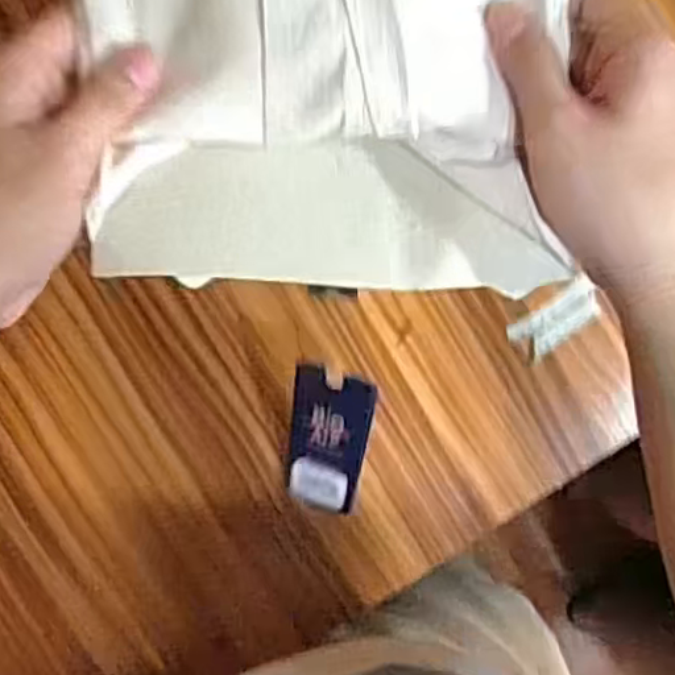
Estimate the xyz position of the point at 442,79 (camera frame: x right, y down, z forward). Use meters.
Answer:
(0.042, -0.103, 0.362)

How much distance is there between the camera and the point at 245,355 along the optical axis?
54.7 centimetres

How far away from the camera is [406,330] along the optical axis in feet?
1.846

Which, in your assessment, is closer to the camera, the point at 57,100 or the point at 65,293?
the point at 57,100

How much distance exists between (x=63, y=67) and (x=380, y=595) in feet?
1.187

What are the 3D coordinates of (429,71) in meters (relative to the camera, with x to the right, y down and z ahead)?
(0.037, -0.106, 0.361)

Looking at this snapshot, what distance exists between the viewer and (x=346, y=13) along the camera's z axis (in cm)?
35.7

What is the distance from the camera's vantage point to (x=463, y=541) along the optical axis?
55.4 cm

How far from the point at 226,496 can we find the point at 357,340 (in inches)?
5.21

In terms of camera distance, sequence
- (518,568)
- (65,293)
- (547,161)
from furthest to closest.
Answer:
(518,568), (65,293), (547,161)

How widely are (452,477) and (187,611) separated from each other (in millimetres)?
194

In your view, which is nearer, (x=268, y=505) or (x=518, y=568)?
(x=268, y=505)

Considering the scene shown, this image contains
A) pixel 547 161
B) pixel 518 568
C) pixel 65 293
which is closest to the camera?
pixel 547 161

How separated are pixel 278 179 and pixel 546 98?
11.5 centimetres

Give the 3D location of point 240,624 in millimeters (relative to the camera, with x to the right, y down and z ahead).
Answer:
(-63, 186, 530)

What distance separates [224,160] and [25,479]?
10.21 inches

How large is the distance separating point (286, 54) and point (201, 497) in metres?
0.289

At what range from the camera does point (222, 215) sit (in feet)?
1.219

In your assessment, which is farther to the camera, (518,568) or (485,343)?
(518,568)

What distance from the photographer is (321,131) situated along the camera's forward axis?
1.211 feet

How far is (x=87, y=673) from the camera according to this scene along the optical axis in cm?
50.7

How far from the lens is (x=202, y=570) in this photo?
0.532 meters

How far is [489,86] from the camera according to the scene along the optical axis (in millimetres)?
369
